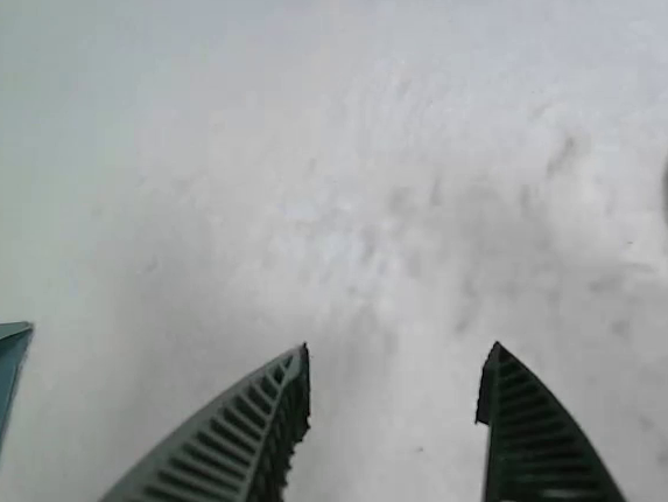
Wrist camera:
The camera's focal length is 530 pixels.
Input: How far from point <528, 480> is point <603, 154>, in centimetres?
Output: 16.5 centimetres
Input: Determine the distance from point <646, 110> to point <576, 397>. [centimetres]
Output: 12.3 centimetres
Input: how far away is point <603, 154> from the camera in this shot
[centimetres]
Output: 20.9 centimetres
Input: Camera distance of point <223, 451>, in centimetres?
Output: 9.1 centimetres
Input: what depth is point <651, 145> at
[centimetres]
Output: 20.7 centimetres
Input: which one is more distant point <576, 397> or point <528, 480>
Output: point <576, 397>
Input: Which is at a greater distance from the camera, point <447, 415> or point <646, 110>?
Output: point <646, 110>
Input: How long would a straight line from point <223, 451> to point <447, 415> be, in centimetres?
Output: 10.5 centimetres
